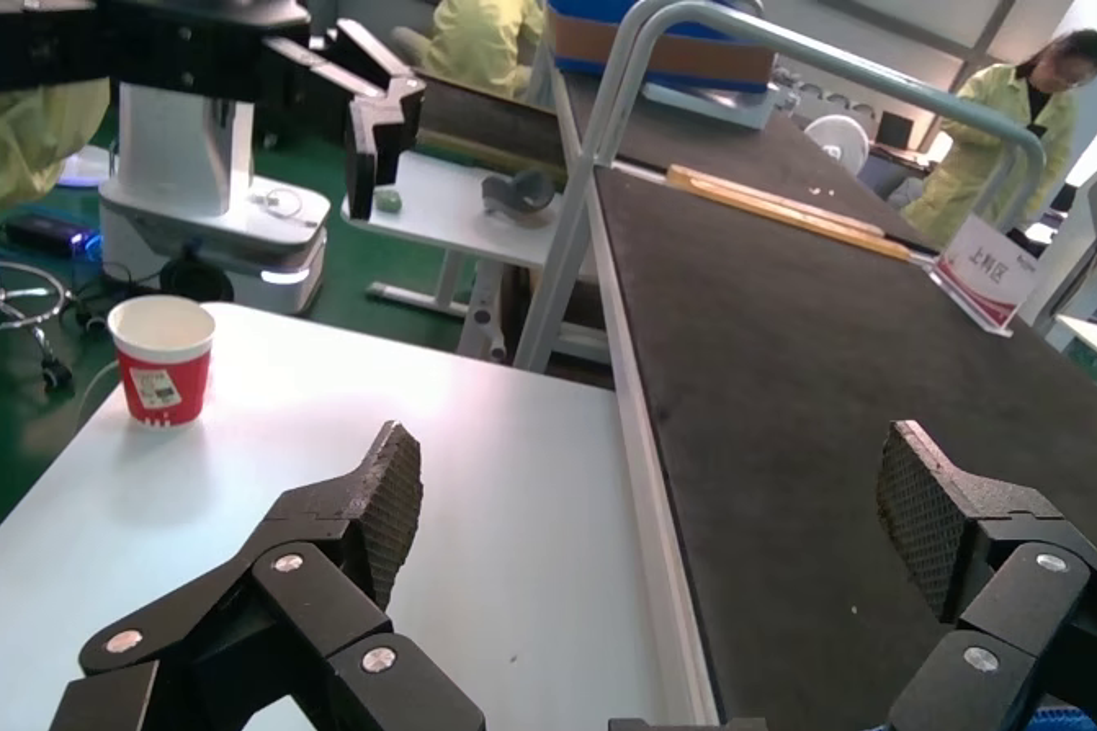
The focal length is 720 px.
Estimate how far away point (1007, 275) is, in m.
1.032
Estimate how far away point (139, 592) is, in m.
0.532
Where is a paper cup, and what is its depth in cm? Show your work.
Location: (159, 326)
Edge pixels: (154, 297), (185, 424)
Apparent size = √((185 - 154)² + (424 - 297)²) = 131 px
True size ≈ 12.1 cm
Distance from the camera = focal length × true size / apparent size = 720 × 12.1 / 131 = 66.5 cm
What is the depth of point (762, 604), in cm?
42.2
